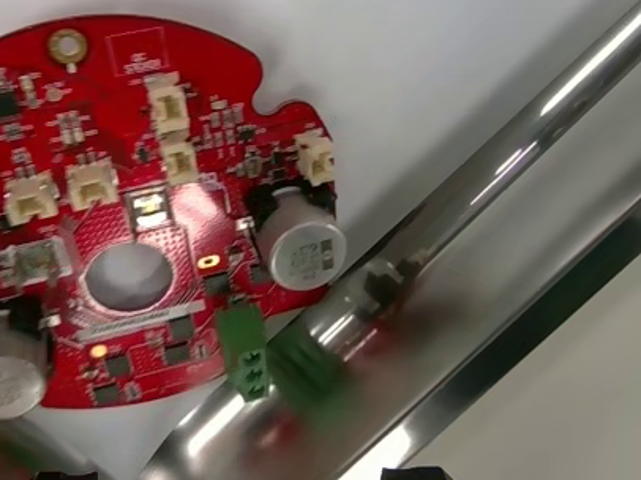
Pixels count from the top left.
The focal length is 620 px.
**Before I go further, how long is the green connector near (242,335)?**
2.1 cm

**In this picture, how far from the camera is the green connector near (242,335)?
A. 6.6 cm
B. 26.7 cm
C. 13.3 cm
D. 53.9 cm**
C

